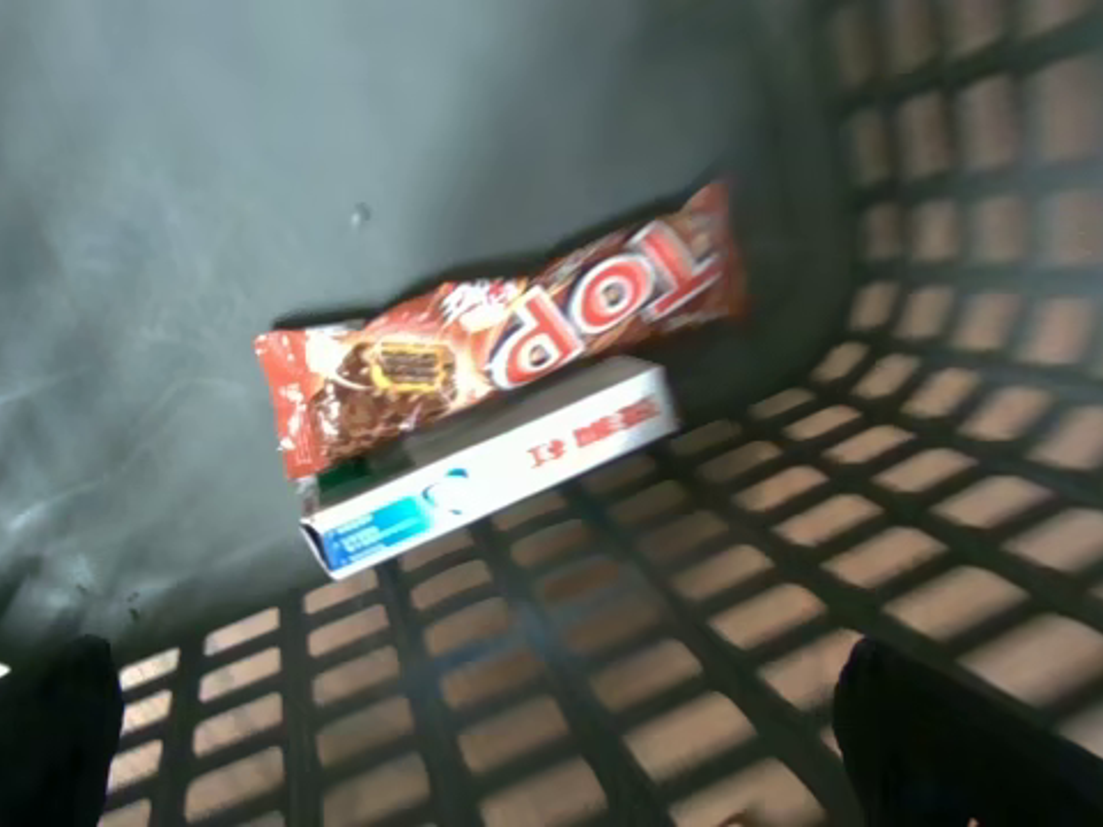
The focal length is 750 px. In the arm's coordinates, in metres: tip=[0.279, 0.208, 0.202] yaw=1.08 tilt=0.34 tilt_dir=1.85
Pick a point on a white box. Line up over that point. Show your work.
White box: at (600, 412)
Where the gripper would land: (350, 403)
Offset right in the picture: about 0.078 m
Offset up in the picture: about 0.001 m
Picture right, in the arm's axes = (cos(yaw), sin(yaw)) = (cos(1.08), sin(1.08)) = (0.471, 0.882)
Picture up, in the arm's axes = (-sin(yaw), cos(yaw)) = (-0.882, 0.471)
Move = offset right * picture right + offset up * picture up = 0.078 * (0.471, 0.882) + 0.001 * (-0.882, 0.471) = (0.036, 0.069) m
New position = tip + move = (0.279, 0.208) + (0.036, 0.069) = (0.315, 0.277) m
Length of the move = sqrt(0.036^2 + 0.069^2) = 0.078 m
Lined up before the move (within 0.02 m)? 0.078 >= 0.02, so no
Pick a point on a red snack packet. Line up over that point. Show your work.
Red snack packet: at (479, 336)
Where the gripper would land: (350, 403)
Offset right in the picture: about 0.045 m
Offset up in the picture: about 0.023 m
Picture right, in the arm's axes = (cos(yaw), sin(yaw)) = (cos(1.08), sin(1.08)) = (0.471, 0.882)
Picture up, in the arm's axes = (-sin(yaw), cos(yaw)) = (-0.882, 0.471)
Move = offset right * picture right + offset up * picture up = 0.045 * (0.471, 0.882) + 0.023 * (-0.882, 0.471) = (0.001, 0.051) m
New position = tip + move = (0.279, 0.208) + (0.001, 0.051) = (0.280, 0.259) m
Length of the move = sqrt(0.001^2 + 0.051^2) = 0.051 m
Lined up before the move (within 0.02 m)? 0.051 >= 0.02, so no
